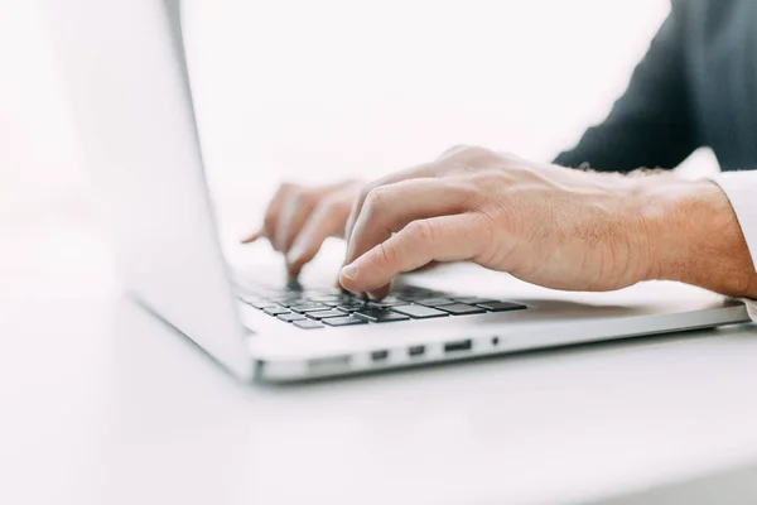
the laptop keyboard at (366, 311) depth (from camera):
20.4 in
